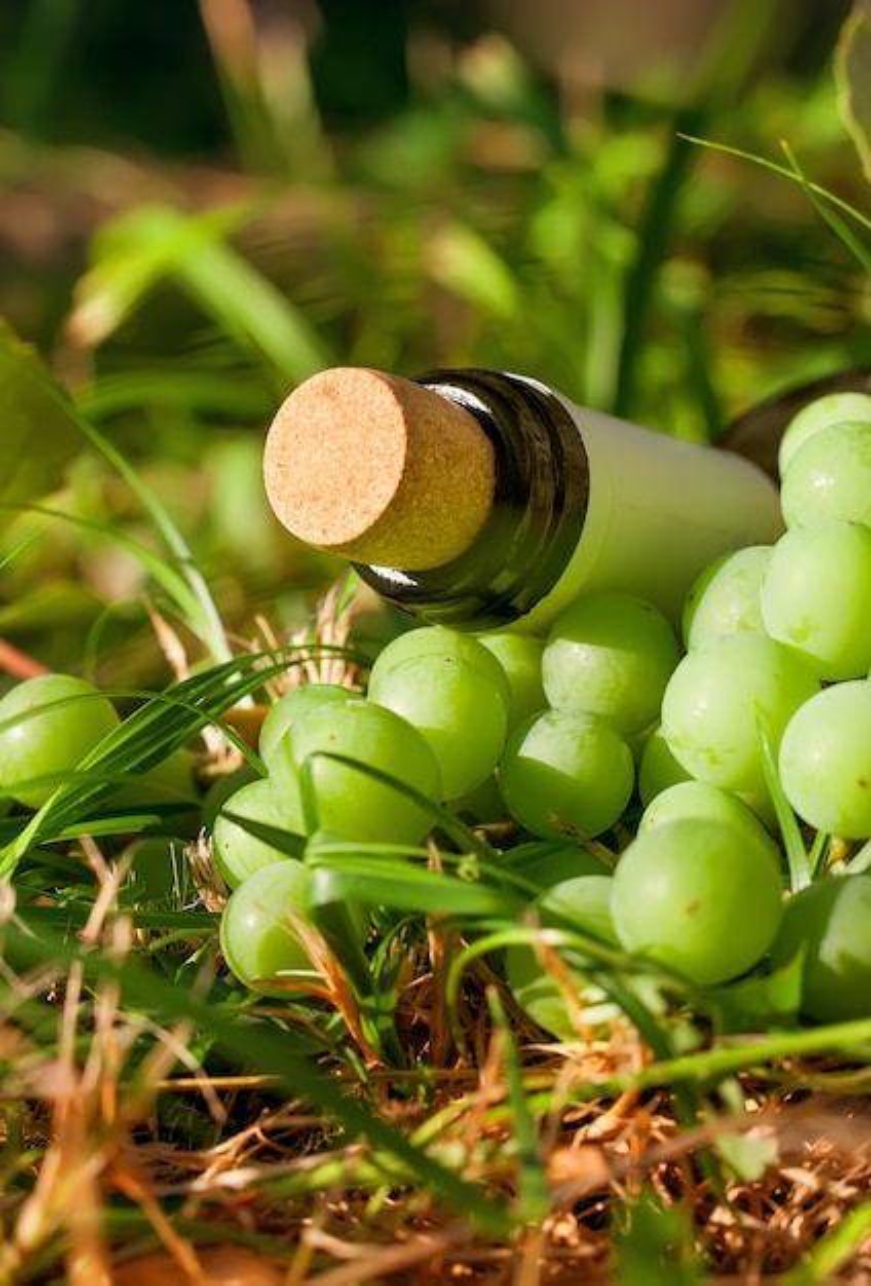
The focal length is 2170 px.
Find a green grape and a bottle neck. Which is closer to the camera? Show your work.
Green grape: at (697, 898), depth ≈ 22.3 cm
Bottle neck: at (514, 514), depth ≈ 27.9 cm
Compare the depths: 22.3 < 27.9
Closer: green grape
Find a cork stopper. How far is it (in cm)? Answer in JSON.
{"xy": [379, 469], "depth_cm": 26.7}
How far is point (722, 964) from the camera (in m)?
0.23
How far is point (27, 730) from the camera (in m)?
0.28
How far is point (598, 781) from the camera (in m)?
0.26
